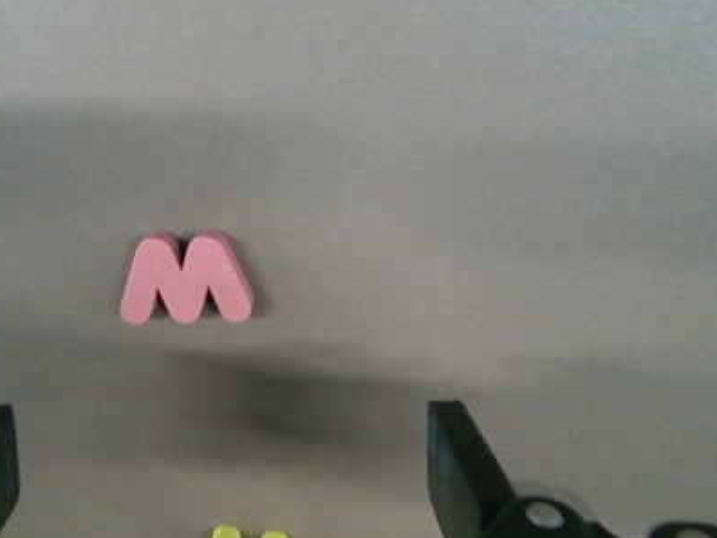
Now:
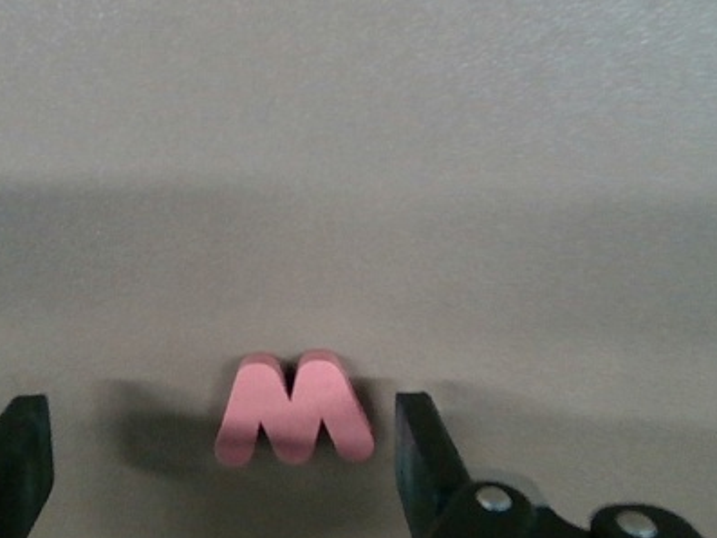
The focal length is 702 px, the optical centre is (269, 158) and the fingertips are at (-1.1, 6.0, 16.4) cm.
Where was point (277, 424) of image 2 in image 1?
[171, 290]
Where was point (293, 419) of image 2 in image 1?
[184, 286]
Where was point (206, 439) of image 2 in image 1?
[116, 303]
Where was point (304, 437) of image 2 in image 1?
[193, 301]
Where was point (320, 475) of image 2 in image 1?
[212, 335]
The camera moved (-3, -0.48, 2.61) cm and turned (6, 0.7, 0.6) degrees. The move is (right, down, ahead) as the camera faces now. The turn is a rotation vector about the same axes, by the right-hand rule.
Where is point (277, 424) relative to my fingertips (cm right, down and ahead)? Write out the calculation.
In image 1: (171, 290)
Lens distortion: small
Without the rotation = (171, 290) rotated by (-6, -0.7, -0.6) degrees = (161, 369)
Parallax in x = 161 - 277 = -116 px
Pixels from centre = 161 - 269 = -108 px
Depth = (focal length × move right - pixels from centre × move ahead) / parallax = (702 × (-3) - (-108) × 2.61) / (-116) = (-2106 - (-281.88)) / (-116) = -1824.12 / (-116) = 15.7 cm
Right of the camera = (x - centre x) × depth / focal length = (277 - 269) × 15.7 / 702 = 0.2 cm
Down from the camera = (y - centre y) × depth / focal length = (424 - 158) × 15.7 / 702 = 5.9 cm
Offset = (right, down, depth) - fingertips = (0.2, 5.9, 15.7) - (-1.1, 6.0, 16.4) = (1.3, -0.1, -0.7) cm
Would closing now pinch that exact spot? yes
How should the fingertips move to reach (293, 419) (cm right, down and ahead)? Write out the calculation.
In image 1: (184, 286)
Lens distortion: small
Without the rotation = (184, 286) rotated by (-6, -0.7, -0.6) degrees = (175, 365)
Parallax in x = 175 - 293 = -118 px
Pixels from centre = 175 - 269 = -94 px
Depth = (focal length × move right - pixels from centre × move ahead) / parallax = (702 × (-3) - (-94) × 2.61) / (-118) = (-2106 - (-245.34)) / (-118) = -1860.66 / (-118) = 15.8 cm
Right of the camera = (x - centre x) × depth / focal length = (293 - 269) × 15.8 / 702 = 0.5 cm
Down from the camera = (y - centre y) × depth / focal length = (419 - 158) × 15.8 / 702 = 5.9 cm
Offset = (right, down, depth) - fingertips = (0.5, 5.9, 15.8) - (-1.1, 6.0, 16.4) = (1.6, -0.1, -0.6) cm
Would closing now pinch that exact spot? yes
